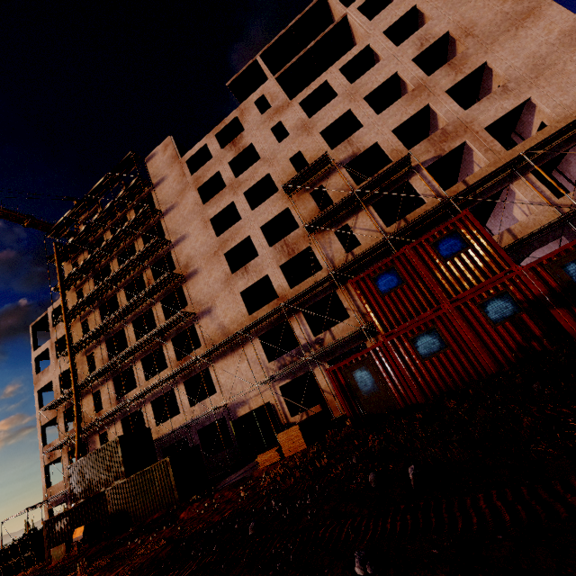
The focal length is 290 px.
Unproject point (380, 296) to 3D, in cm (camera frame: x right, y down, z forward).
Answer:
(352, 33, 1100)

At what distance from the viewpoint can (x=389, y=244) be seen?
1859 centimetres

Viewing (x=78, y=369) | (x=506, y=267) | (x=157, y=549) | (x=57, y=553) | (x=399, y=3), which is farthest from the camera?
(x=78, y=369)

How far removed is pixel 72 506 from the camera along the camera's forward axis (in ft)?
64.8

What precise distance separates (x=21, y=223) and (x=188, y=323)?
4490 centimetres

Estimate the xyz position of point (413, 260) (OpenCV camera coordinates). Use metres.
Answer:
(4.69, -1.03, 10.77)

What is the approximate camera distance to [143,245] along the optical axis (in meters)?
29.7

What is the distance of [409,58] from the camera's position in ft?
69.5

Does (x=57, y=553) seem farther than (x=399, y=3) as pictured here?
No

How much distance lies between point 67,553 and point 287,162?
1200 inches

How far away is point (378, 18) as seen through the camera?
23.0 metres

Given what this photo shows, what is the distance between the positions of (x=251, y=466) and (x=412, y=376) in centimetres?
1154

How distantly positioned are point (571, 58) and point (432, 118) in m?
7.52

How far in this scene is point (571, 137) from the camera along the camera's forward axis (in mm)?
16094

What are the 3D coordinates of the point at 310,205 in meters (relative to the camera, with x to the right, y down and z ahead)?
(1.71, -6.37, 22.28)

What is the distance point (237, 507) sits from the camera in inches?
348

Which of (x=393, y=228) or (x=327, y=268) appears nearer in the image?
(x=393, y=228)

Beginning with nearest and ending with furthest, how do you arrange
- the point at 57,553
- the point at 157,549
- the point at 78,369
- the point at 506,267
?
the point at 157,549, the point at 506,267, the point at 57,553, the point at 78,369

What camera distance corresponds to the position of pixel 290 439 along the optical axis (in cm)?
1305

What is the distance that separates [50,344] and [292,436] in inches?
1341

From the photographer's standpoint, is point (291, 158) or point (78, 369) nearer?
point (291, 158)

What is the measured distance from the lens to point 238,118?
2741cm

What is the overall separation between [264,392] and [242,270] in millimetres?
9717
